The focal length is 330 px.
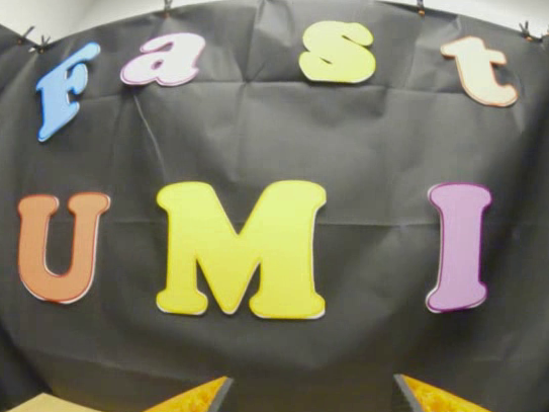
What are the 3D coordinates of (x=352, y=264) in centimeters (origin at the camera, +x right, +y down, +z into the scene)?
(15.7, 13.3, 63.2)

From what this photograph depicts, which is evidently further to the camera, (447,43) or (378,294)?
(447,43)

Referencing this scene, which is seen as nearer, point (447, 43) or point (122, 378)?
point (122, 378)

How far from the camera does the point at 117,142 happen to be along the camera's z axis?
0.724 metres

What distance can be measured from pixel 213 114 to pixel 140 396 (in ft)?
2.540

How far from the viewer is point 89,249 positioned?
664mm

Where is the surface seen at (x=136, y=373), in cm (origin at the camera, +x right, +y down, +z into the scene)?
(-32.9, 41.1, 60.1)

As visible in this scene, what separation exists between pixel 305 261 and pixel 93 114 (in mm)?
697

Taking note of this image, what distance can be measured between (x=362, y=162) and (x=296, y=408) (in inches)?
25.14

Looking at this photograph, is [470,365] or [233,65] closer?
[470,365]

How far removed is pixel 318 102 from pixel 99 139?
55.1 centimetres

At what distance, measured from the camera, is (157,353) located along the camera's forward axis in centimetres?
60.9

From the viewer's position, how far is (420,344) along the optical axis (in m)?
0.585

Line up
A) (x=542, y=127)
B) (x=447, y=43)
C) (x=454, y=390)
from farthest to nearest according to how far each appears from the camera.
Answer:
(x=447, y=43)
(x=542, y=127)
(x=454, y=390)

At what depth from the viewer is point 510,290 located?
603 millimetres

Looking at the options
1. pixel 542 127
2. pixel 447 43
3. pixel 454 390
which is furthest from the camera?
pixel 447 43

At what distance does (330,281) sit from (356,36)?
0.767 meters

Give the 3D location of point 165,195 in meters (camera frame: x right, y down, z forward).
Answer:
(-0.243, -0.031, 0.695)

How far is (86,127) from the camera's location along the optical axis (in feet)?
2.421

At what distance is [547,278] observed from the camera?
593 mm

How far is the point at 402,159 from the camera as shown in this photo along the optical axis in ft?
2.276

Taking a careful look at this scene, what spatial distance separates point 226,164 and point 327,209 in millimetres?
244

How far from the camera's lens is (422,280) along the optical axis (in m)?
0.611
